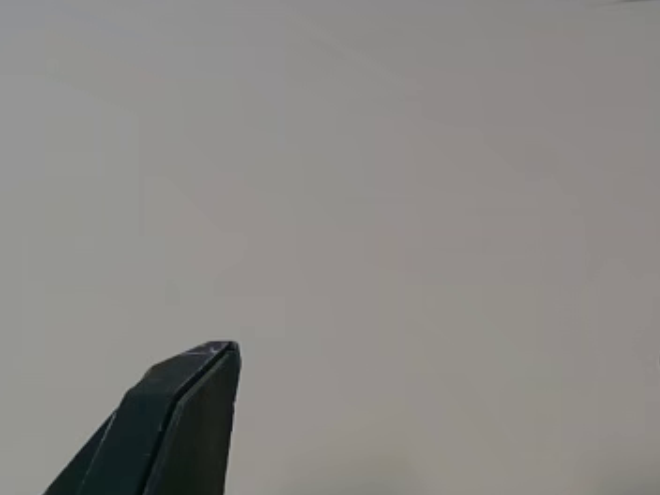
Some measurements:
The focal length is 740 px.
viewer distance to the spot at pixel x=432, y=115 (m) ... 0.302
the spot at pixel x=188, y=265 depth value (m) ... 0.234
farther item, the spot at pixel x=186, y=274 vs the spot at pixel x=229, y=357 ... spot at pixel x=186, y=274
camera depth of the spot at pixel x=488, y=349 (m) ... 0.194
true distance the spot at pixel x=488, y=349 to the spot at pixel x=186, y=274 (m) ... 0.095
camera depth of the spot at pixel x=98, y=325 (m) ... 0.216
